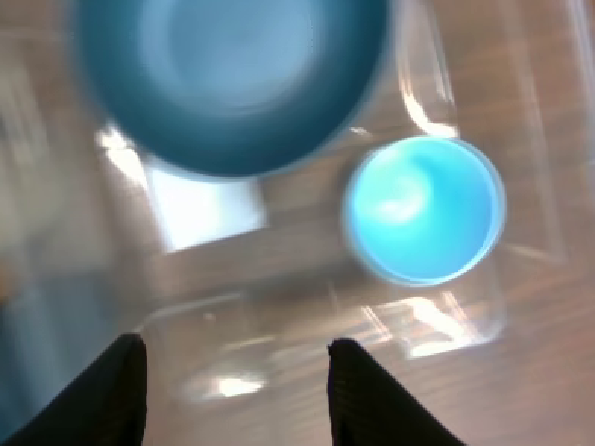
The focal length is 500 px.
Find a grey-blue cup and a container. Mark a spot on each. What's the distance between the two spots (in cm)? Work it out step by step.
Grey-blue cup: at (231, 3), depth: about 30.6 cm
Container: at (515, 345), depth: about 34.6 cm
Gap across the image: about 30.2 cm
Depth gap = 34.6 - 30.6 = 4.0 cm
Straight-line distance = sqrt(gap across the image^2 + depth gap^2) = sqrt(30.2^2 + 4.0^2) = 30.5 cm
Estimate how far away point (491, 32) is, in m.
0.322
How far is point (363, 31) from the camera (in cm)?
26.7
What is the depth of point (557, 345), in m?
0.343
